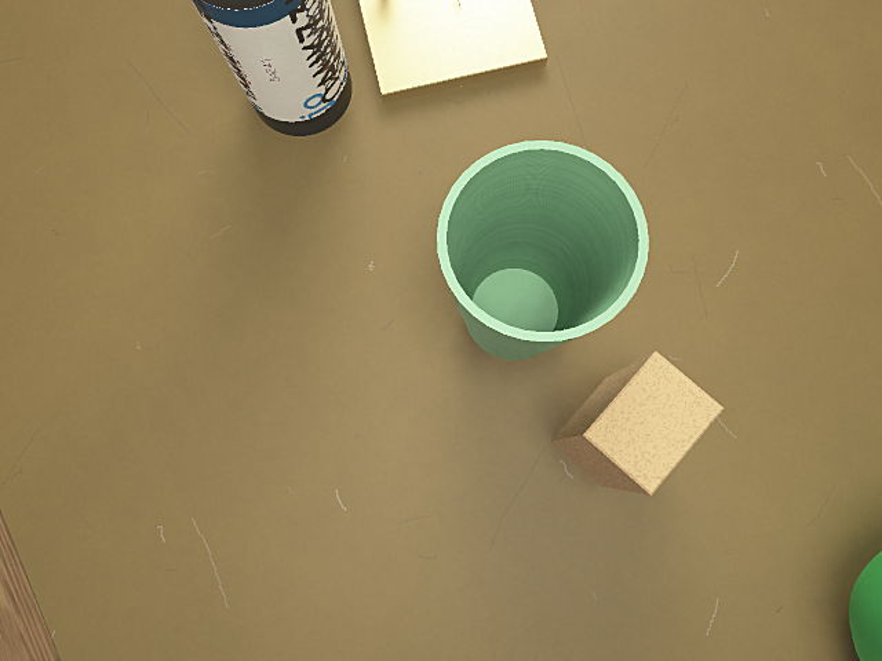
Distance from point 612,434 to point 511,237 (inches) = 4
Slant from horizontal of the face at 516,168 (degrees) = 84
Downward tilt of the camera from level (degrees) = 79
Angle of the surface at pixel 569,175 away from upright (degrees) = 5
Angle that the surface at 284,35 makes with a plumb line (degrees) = 0
